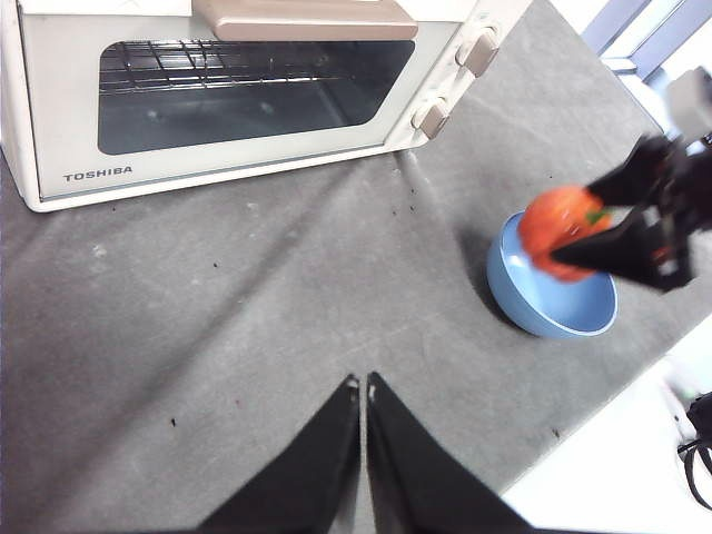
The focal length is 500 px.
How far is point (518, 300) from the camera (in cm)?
44.7
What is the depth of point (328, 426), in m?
0.091
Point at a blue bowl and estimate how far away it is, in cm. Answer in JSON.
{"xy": [582, 308], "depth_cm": 49.6}
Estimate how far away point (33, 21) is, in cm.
21.7
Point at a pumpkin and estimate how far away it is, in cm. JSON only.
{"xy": [564, 214], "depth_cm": 41.1}
